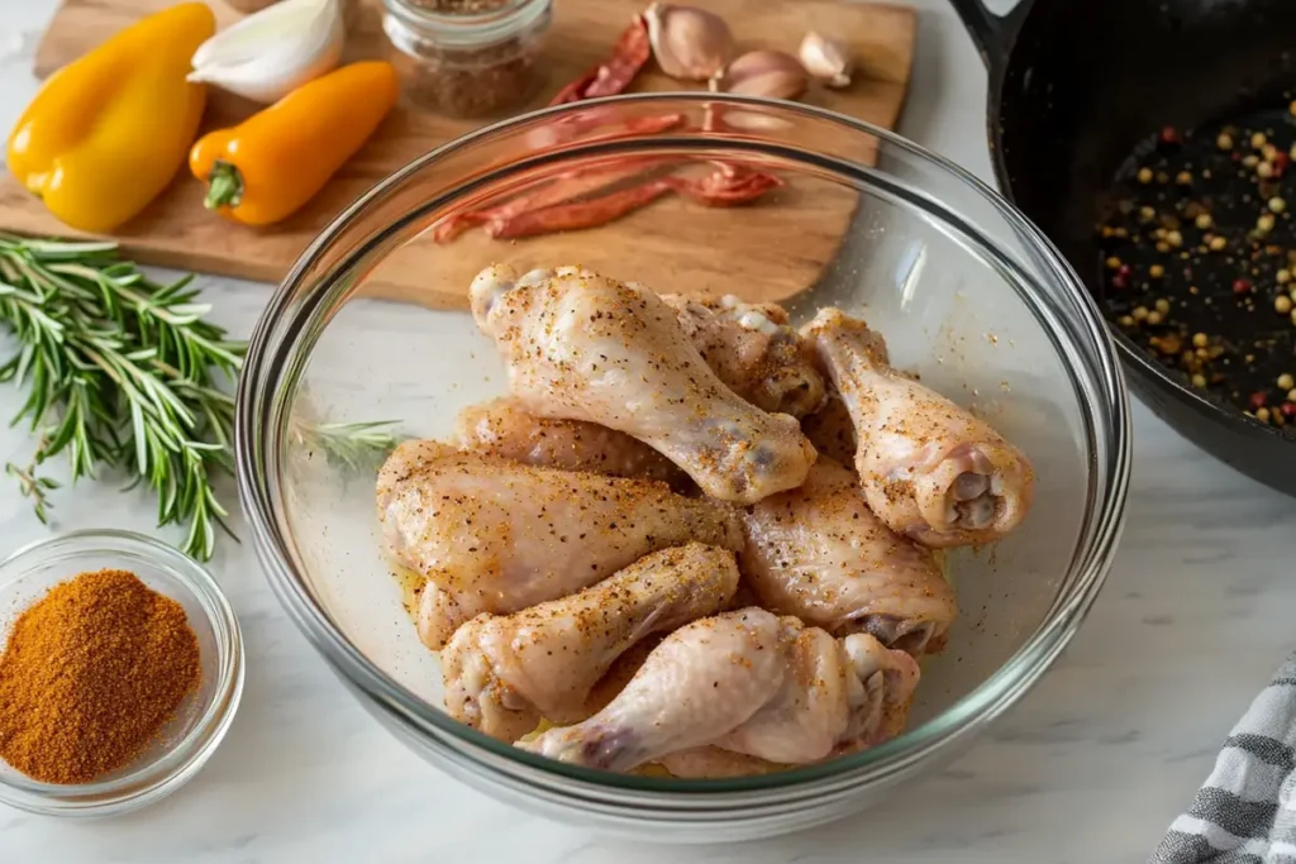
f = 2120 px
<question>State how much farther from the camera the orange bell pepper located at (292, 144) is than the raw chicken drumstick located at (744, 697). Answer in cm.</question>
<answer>It's 20.2 centimeters deeper.</answer>
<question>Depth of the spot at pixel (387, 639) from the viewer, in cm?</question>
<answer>The depth is 64.6 centimeters.</answer>
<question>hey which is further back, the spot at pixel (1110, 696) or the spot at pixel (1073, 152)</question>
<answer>The spot at pixel (1073, 152) is farther.</answer>
